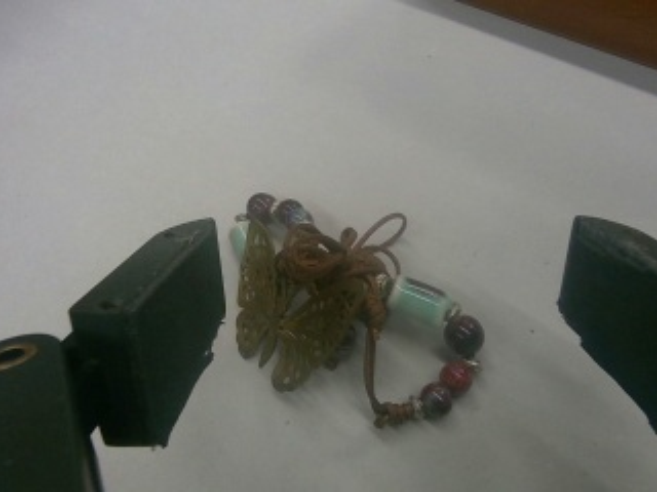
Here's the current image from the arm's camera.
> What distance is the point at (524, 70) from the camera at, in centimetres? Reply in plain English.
Close to 16.3 cm.
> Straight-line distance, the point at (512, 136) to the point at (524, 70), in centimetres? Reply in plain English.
About 3.4 cm.
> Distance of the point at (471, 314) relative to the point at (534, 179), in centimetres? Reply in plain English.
Close to 5.2 cm.
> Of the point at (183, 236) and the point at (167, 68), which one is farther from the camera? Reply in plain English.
The point at (167, 68), I'd say.
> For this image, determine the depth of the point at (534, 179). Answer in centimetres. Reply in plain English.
Looks like 13.9 cm.
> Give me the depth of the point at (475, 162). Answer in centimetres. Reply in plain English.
Estimated at 14.6 cm.
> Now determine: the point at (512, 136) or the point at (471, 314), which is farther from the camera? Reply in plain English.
the point at (512, 136)
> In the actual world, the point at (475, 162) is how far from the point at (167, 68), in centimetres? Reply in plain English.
Around 14.1 cm.
